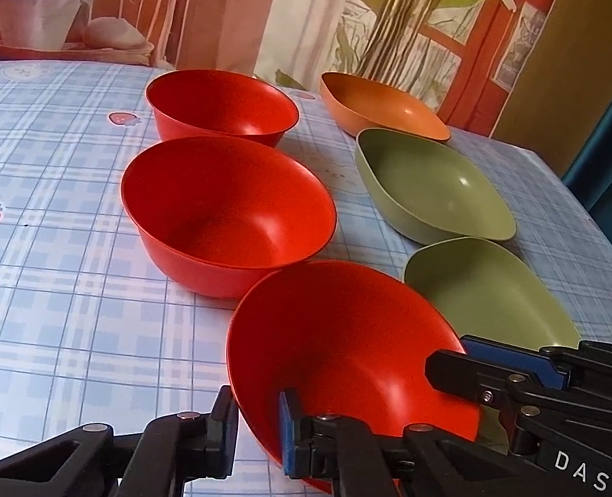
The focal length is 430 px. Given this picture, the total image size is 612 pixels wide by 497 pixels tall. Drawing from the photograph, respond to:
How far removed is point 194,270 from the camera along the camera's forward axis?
0.202m

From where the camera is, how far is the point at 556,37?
552 millimetres

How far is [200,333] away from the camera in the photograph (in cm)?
21.7

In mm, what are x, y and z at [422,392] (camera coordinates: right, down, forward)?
(58, 69, 195)

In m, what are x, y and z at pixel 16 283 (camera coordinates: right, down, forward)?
(-0.161, 0.016, 0.200)

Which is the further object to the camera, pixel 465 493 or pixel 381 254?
pixel 381 254

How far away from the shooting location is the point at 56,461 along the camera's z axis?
0.068m

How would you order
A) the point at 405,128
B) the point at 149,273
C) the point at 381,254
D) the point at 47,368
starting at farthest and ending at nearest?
the point at 405,128 > the point at 381,254 > the point at 149,273 > the point at 47,368

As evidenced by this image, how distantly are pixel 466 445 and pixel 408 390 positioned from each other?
11.9 centimetres

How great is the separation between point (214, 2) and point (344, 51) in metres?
0.196

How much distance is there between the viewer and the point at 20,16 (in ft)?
1.464

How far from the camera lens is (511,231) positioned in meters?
0.345

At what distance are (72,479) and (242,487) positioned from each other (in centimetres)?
12.6

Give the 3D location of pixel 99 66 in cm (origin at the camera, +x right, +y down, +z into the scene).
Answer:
(-23.1, -21.9, 42.2)

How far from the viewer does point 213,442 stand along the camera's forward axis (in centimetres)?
9.4

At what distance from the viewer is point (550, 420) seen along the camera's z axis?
0.119m

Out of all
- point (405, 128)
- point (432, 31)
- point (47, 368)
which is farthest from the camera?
point (432, 31)

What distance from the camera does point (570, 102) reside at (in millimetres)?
664

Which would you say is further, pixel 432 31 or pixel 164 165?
pixel 432 31

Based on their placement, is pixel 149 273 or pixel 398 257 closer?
pixel 149 273

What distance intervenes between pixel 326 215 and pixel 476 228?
7.86 inches

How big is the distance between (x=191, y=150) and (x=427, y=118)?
34.4 centimetres

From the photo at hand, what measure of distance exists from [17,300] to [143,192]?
9.4cm
